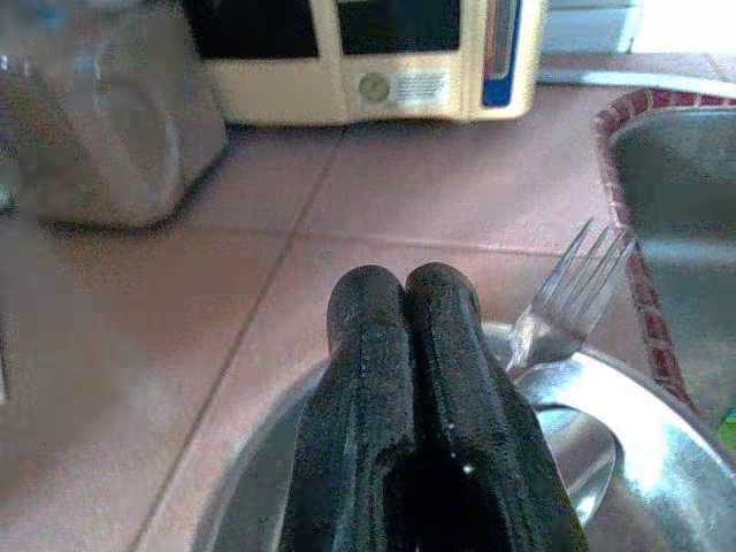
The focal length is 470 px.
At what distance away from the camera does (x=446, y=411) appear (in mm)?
62

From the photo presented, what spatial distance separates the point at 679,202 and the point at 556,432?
0.34m

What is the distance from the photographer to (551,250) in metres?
0.25

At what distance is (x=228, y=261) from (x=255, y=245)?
0.02 meters

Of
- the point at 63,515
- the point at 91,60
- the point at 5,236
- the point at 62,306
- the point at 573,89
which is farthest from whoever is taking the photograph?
the point at 573,89

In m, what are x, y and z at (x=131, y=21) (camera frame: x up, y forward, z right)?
(0.129, 0.232, -0.121)

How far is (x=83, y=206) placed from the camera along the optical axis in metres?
0.27

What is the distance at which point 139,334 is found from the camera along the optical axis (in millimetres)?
238

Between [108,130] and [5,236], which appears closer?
[108,130]

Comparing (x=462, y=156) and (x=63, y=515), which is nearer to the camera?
(x=63, y=515)

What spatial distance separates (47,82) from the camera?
21.3 centimetres

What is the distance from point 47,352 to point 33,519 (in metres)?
0.09

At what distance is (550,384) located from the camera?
6.35 inches

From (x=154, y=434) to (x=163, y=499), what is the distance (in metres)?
0.03

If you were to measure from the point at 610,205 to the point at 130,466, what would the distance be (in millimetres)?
278

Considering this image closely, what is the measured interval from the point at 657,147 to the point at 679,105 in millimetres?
33

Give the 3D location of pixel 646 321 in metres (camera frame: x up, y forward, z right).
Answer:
(-0.020, 0.215, 0.127)

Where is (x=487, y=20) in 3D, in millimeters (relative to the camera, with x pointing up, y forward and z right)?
(147, 265, 65)

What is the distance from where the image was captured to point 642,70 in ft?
1.24

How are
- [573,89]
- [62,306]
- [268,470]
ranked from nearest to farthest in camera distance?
[268,470], [62,306], [573,89]

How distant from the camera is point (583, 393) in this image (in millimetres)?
159

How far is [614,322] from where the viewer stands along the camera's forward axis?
215 mm

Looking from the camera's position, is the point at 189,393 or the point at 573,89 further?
the point at 573,89
